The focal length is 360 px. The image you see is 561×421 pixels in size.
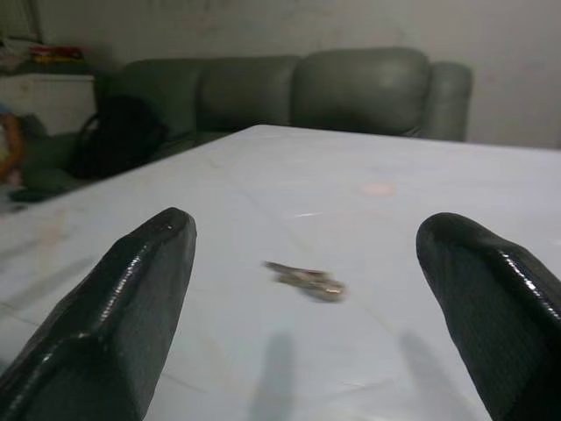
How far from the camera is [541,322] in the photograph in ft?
0.20

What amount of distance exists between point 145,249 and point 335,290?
0.714ft

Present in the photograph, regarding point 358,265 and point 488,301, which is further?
point 358,265

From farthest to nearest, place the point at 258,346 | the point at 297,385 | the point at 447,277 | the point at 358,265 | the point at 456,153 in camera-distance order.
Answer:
1. the point at 456,153
2. the point at 358,265
3. the point at 258,346
4. the point at 297,385
5. the point at 447,277

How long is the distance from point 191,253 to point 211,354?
5.57 inches

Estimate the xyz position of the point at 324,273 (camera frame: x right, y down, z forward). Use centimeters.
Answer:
(3.7, 5.5, 29.5)

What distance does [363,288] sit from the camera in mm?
275

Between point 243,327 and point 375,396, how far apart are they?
0.09m

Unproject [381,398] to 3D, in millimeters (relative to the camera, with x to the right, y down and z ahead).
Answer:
(54, 101, 187)

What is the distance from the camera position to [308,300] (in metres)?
0.26

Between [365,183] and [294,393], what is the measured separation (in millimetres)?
366

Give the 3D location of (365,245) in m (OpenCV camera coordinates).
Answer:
(0.081, 0.036, 0.340)

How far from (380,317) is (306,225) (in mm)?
154

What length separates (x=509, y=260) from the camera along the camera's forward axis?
0.227ft

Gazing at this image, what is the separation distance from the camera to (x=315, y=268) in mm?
301

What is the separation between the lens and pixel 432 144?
86.4 centimetres

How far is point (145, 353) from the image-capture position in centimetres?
6.9

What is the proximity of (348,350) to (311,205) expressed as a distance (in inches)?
9.23

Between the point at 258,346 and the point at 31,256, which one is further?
the point at 31,256

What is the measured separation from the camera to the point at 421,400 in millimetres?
185

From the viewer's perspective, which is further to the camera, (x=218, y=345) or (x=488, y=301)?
(x=218, y=345)

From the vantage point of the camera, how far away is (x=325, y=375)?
20.2cm

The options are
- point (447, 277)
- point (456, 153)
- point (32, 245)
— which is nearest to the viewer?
point (447, 277)
